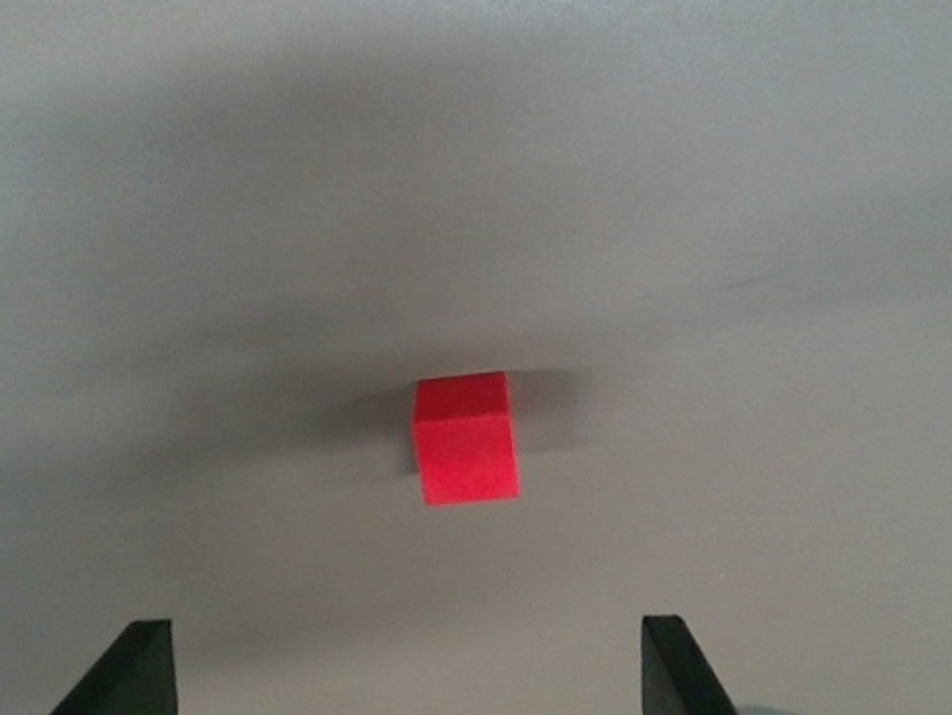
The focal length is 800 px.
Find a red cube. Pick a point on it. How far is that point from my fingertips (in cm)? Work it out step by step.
Where the fingertips would meet: pixel (408, 629), depth: about 16.4 cm
Red cube: pixel (463, 435), depth: about 28.1 cm
Forward = object depth - fingertip depth = 28.1 - 16.4 = 11.7 cm
Right of the fingertips: about 1.2 cm
Down from the fingertips: about -2.6 cm
Straight-line distance = sqrt(forward^2 + right^2 + down^2) = sqrt(11.7^2 + 1.2^2 + (-2.6)^2) = 12.0 cm
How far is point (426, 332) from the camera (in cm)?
30.2
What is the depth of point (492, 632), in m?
0.359
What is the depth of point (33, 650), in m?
0.365
